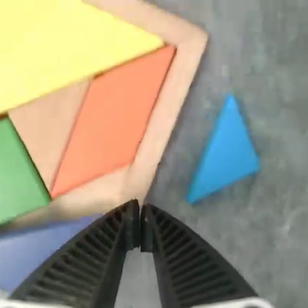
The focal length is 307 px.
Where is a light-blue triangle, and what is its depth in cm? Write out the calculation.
Position in the image: (224, 152)
Endpoints: (206, 146), (259, 168)
Size in pixels = sqrt((259 - 206)^2 + (168 - 146)^2) = 57 px
Real size: about 2.4 cm
Depth = focal length * real size / size in pixels = 307 * 2.4 / 57 = 12.9 cm
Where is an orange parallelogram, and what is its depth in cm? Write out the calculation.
Position in the image: (116, 121)
Endpoints: (80, 109), (143, 133)
Size in pixels = sqrt((143 - 80)^2 + (133 - 109)^2) = 67 px
Real size: about 2.6 cm
Depth = focal length * real size / size in pixels = 307 * 2.6 / 67 = 11.9 cm
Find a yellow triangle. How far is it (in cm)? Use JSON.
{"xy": [42, 41], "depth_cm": 11.3}
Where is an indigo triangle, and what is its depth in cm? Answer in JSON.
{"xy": [15, 250], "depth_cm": 11.7}
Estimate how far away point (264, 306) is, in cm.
7.5
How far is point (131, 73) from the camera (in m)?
0.118
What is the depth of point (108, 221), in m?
0.111
